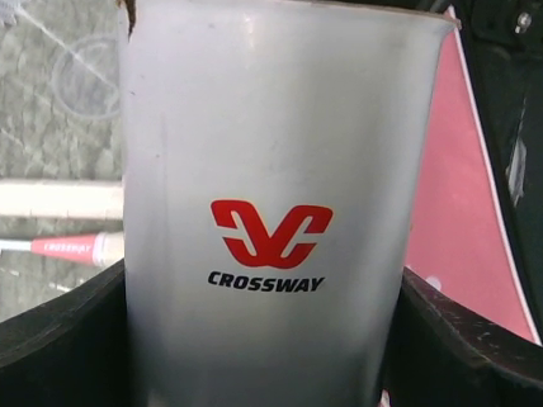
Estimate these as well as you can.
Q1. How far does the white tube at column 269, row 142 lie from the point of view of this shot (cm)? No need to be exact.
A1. 8 centimeters.

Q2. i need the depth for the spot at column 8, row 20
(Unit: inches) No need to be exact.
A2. 15 inches.

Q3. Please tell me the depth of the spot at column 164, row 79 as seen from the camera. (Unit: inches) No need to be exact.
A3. 3 inches.

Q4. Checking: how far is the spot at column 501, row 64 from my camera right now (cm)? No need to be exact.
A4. 36 centimeters.

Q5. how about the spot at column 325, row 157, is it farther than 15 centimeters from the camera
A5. No.

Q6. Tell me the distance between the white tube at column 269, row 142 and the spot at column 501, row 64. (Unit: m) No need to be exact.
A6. 0.34 meters.

